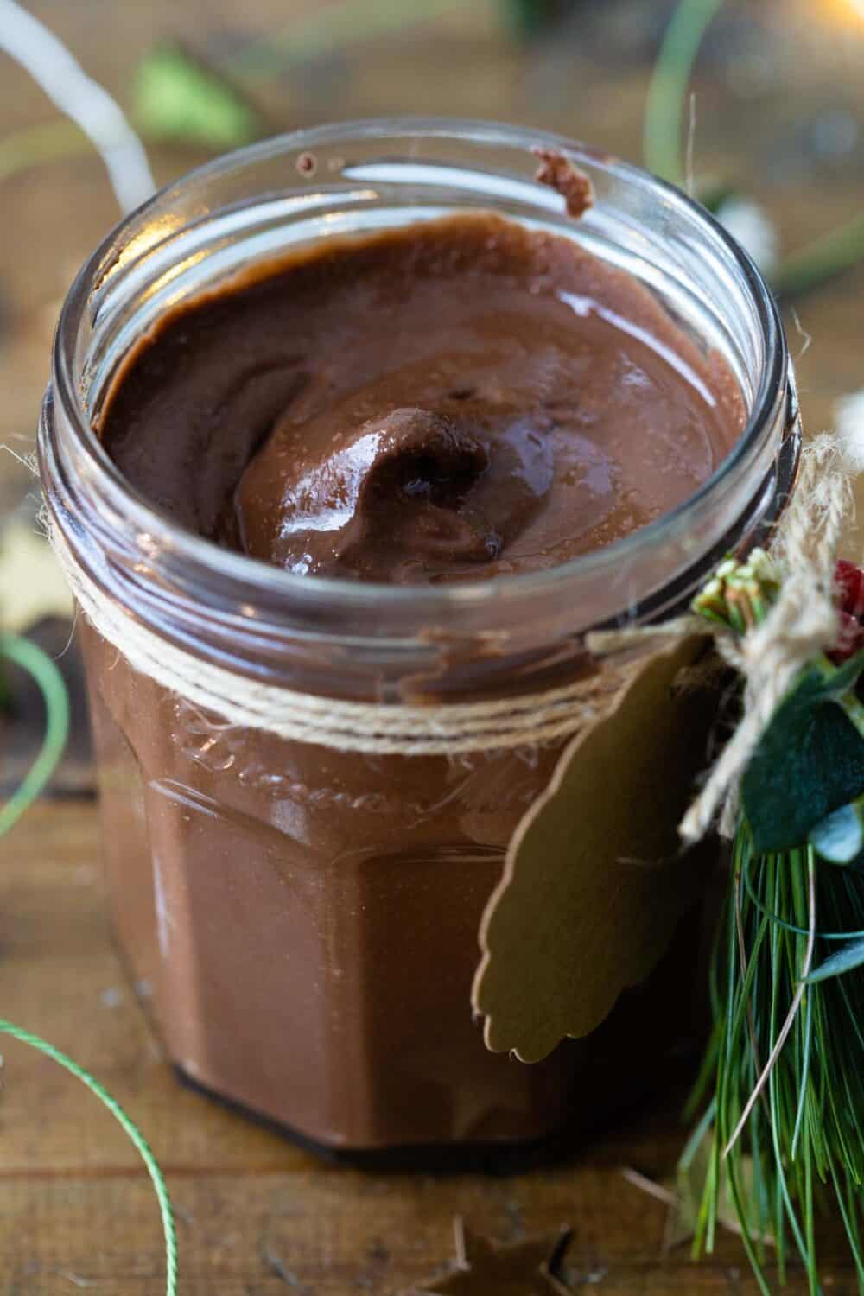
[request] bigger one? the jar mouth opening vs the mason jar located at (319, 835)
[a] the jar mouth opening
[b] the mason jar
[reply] [b]
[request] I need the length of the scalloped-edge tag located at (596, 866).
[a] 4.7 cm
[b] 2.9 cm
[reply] [a]
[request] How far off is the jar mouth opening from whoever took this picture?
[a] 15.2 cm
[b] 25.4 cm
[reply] [b]
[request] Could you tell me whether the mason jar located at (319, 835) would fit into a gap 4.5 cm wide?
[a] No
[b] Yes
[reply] [a]
